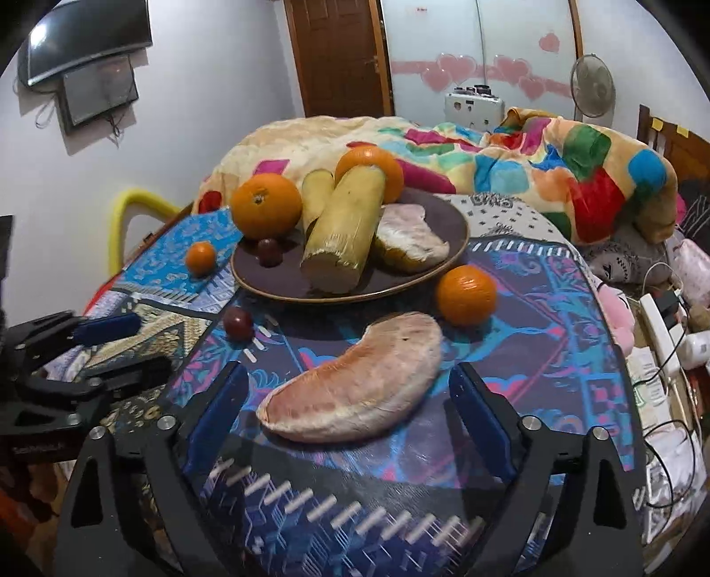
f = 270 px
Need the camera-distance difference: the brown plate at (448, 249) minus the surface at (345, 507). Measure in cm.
8.6 centimetres.
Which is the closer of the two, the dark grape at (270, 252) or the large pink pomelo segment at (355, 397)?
The large pink pomelo segment.
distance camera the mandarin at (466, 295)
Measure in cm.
13.7 centimetres.
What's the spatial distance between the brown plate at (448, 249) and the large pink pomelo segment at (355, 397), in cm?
11.5 centimetres.
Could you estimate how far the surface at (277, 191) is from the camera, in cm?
21.1 centimetres.
